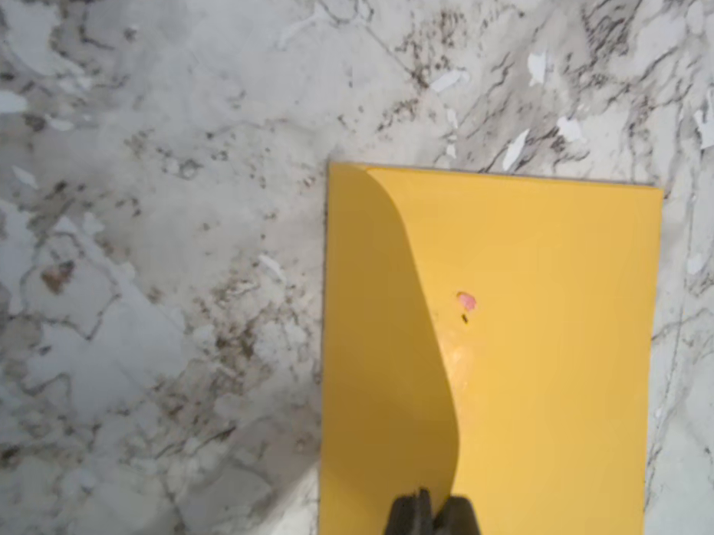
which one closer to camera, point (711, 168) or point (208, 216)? point (208, 216)
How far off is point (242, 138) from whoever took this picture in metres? 0.107
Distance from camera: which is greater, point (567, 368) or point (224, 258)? point (567, 368)
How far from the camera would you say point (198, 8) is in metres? 0.101
